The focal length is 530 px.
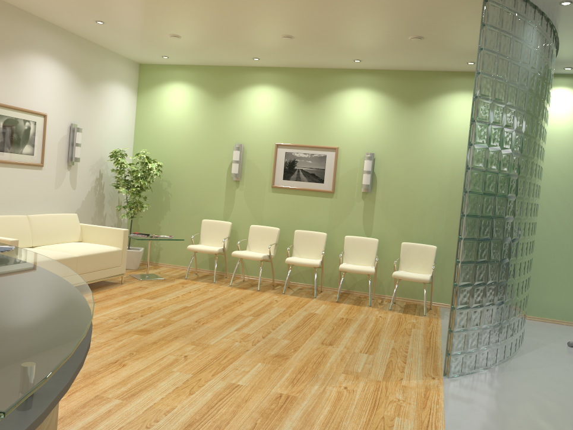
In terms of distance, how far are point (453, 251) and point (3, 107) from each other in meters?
6.14

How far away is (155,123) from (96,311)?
4071 millimetres

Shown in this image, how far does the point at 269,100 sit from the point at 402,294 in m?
3.58

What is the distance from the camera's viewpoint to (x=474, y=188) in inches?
177

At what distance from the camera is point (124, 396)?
3.55 m

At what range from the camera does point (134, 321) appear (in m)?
5.36

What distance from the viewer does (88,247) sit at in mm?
6628

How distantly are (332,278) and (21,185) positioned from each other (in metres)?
4.48

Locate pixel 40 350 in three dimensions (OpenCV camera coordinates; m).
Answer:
(-0.48, 0.27, 1.03)

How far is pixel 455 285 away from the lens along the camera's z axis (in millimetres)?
4532

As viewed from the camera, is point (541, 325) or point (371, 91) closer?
point (541, 325)

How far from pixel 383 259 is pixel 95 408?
521cm

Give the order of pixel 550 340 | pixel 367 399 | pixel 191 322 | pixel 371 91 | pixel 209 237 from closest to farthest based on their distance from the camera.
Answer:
1. pixel 367 399
2. pixel 191 322
3. pixel 550 340
4. pixel 371 91
5. pixel 209 237

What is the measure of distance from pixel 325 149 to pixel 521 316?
3712 millimetres

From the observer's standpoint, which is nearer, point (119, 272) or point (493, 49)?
point (493, 49)

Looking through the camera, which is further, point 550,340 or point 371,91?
point 371,91

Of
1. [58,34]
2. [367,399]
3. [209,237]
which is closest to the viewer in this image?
[367,399]

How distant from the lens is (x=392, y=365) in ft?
15.6

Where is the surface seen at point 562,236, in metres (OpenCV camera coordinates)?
(3.71, 0.29, 7.14)

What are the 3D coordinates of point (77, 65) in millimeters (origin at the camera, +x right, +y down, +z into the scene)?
(-2935, -2097, 7342)

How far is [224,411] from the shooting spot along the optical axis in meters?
3.46

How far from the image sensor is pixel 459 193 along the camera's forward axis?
7.48 meters

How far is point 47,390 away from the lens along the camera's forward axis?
991 mm
